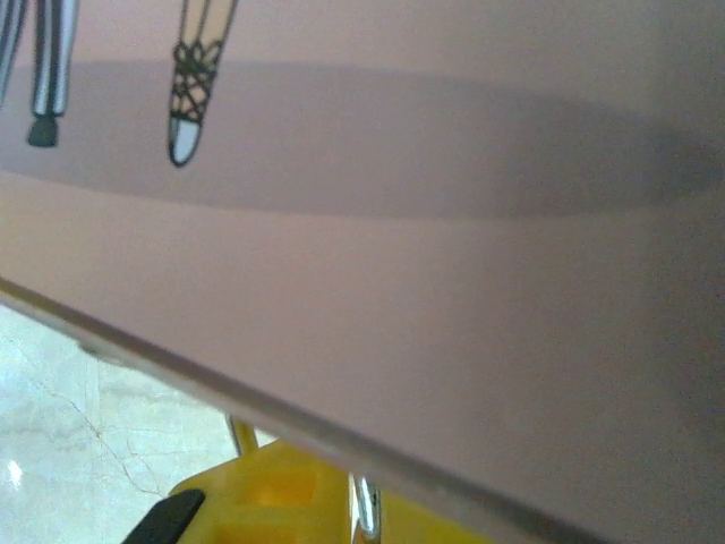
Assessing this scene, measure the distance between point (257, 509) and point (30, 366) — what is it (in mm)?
207

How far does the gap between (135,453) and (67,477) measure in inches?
1.95

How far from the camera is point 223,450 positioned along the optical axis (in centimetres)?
15.1

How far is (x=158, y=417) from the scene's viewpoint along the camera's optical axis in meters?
0.166

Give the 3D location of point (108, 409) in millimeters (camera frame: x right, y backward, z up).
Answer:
(-102, -181, -56)

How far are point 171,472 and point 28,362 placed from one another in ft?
0.346

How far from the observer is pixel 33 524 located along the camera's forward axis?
8.07 inches

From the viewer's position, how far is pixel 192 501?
6.1 centimetres

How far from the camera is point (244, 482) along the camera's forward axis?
0.068 metres

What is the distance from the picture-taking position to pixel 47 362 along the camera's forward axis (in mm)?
203

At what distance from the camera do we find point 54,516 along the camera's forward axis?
0.197 meters

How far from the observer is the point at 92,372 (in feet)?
0.612

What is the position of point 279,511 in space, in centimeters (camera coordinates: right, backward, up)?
(-1.0, -5.9, -3.2)

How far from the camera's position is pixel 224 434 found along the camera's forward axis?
150 mm

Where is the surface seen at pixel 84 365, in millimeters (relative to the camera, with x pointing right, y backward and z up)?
(-117, -189, -39)
